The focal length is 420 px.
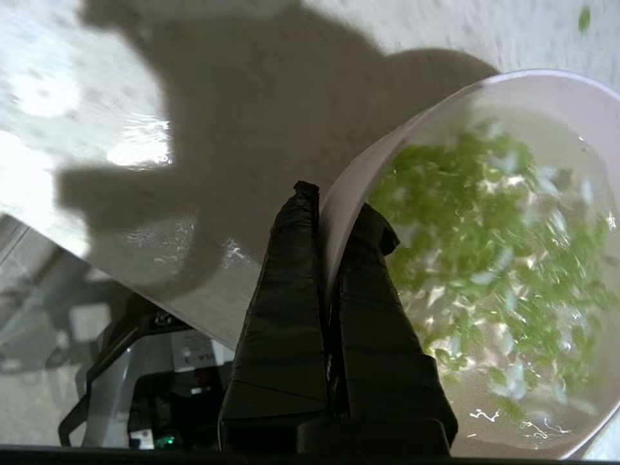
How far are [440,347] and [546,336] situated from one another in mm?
42

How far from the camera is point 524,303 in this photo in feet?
0.54

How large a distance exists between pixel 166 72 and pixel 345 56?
0.222 ft

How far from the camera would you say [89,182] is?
142mm

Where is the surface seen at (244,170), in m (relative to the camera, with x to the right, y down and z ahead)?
(-0.025, -0.024, 0.163)

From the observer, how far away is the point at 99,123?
0.14 m

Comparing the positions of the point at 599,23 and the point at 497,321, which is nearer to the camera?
the point at 497,321

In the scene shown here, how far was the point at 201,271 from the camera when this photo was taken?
0.554 ft

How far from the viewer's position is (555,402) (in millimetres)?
168

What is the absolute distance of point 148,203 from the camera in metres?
0.15

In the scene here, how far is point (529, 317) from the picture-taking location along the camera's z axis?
0.17 m

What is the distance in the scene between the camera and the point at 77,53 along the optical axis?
129 millimetres

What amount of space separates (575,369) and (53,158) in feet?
0.68

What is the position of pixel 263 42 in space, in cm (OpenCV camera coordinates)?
(-1.7, -6.8, 15.1)

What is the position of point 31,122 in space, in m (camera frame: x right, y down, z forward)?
(-0.089, -0.035, 0.129)

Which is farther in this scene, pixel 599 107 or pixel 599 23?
pixel 599 23

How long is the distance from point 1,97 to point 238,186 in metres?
0.08

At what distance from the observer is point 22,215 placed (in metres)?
0.14

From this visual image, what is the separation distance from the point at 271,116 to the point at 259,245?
0.171 feet

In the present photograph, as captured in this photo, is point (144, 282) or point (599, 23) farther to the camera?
point (599, 23)
